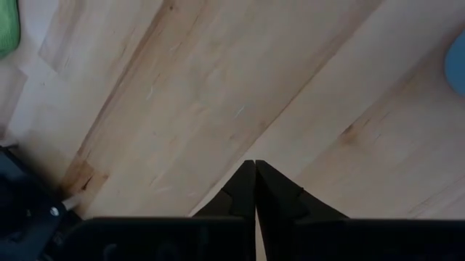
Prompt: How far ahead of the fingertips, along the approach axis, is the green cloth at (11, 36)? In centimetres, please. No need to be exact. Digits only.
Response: 16

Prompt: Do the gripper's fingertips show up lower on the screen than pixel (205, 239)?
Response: no

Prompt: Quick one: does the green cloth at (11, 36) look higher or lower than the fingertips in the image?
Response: higher

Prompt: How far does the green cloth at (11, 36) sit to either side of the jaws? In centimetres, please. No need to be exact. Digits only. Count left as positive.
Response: 24

